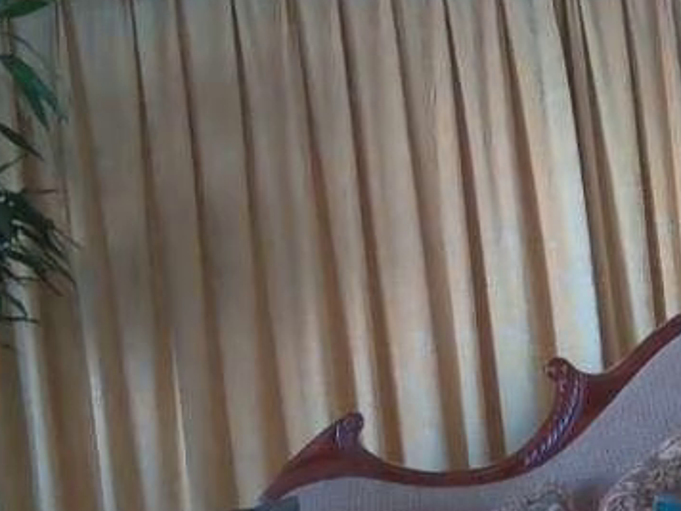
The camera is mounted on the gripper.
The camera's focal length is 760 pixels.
Say the depth of the sofa at [668, 464].
[A] 288cm
[B] 162cm
[B] 162cm
Tell me the distance from the viewpoint to the curtain at [496, 194].
[A] 251cm
[B] 139cm
[A] 251cm
Between the point at [421, 194] and the point at [593, 427], what's closest to the camera?
[A] the point at [593, 427]
[B] the point at [421, 194]
[A] the point at [593, 427]
